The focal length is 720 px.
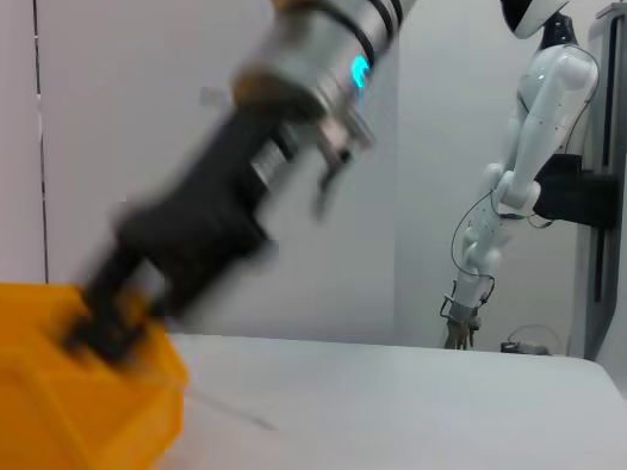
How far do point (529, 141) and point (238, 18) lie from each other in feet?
3.881

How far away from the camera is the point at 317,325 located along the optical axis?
81.4 centimetres

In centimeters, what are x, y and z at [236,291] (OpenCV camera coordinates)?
(-8.7, 6.4, 81.7)

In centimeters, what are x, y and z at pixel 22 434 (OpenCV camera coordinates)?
(-14.6, 10.0, 36.9)

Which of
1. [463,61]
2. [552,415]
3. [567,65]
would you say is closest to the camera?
[552,415]

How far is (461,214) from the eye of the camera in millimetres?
2321

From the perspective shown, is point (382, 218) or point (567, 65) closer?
point (382, 218)

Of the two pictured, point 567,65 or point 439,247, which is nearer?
point 567,65

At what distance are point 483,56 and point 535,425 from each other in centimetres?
184.6

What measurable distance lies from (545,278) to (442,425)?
1875 millimetres

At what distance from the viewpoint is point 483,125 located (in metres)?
2.274

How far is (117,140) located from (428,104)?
162.7 centimetres

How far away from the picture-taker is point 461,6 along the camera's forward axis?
223.0 cm

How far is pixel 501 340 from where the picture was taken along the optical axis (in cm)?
237.9

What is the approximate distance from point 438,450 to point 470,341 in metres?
1.692

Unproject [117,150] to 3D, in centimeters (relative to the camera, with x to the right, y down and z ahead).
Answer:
(-22.1, -9.5, 81.7)

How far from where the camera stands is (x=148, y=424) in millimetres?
433

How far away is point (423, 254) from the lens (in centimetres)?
237.5

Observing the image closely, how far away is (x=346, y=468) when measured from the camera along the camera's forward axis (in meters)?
0.495

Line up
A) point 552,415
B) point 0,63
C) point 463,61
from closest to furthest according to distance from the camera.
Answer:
point 552,415, point 0,63, point 463,61

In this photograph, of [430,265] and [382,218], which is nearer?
[382,218]

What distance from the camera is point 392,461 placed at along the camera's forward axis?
19.89 inches

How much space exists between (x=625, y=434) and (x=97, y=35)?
0.649 m
